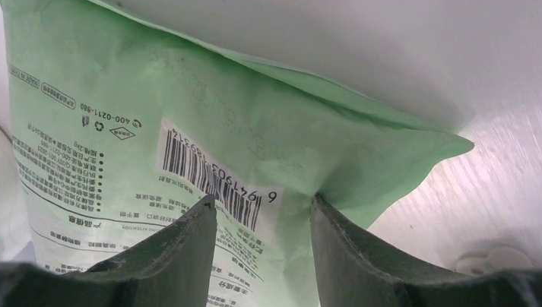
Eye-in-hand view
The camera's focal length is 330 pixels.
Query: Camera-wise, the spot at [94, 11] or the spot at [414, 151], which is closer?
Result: Should be the spot at [414, 151].
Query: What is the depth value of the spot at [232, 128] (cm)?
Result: 14.1 centimeters from the camera.
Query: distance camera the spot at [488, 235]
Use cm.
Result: About 14.3 centimeters.
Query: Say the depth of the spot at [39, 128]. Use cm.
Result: Maybe 16.4 centimeters.
